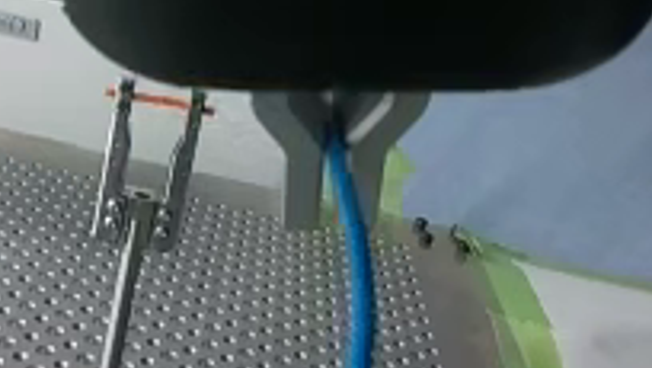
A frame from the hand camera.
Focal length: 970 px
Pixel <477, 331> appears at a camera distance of 626 mm.
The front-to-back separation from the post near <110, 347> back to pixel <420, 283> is 293 mm.
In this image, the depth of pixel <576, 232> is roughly 962 mm.
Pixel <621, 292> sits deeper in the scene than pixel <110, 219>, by 414 mm.
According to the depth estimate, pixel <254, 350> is 529 mm from the camera.
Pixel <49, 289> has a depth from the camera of 535 mm.
